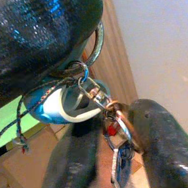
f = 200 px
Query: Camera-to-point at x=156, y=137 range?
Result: 6.7 cm
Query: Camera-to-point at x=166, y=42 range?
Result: 41.8 cm
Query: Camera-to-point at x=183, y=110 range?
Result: 51.7 cm
